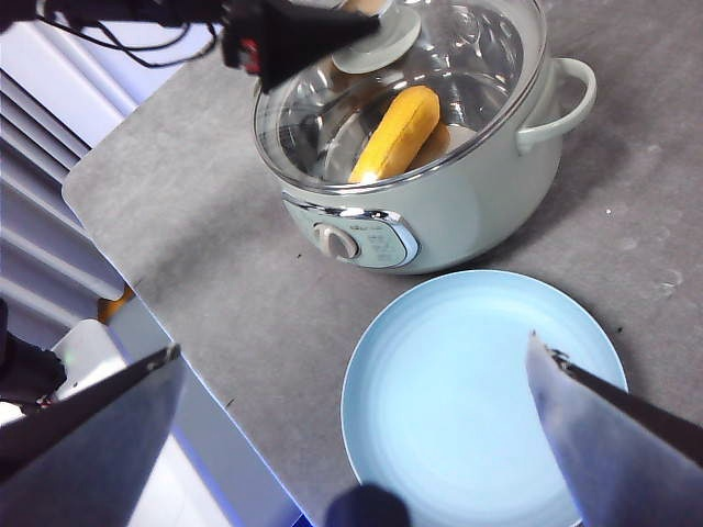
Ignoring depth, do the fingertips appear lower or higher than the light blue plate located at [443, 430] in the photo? higher
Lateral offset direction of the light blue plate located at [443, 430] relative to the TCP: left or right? right
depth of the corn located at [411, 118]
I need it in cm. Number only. 43.6
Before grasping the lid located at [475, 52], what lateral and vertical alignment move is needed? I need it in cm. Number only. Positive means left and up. -10.1, 8.6
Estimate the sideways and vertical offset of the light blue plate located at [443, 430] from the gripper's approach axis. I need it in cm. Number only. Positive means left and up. -6.1, -17.5
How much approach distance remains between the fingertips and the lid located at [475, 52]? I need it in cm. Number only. 35.5
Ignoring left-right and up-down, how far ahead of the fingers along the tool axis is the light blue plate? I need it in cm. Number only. 17.9
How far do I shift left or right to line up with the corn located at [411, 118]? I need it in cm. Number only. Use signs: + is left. -4.6
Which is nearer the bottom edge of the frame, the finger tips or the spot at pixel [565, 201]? the finger tips
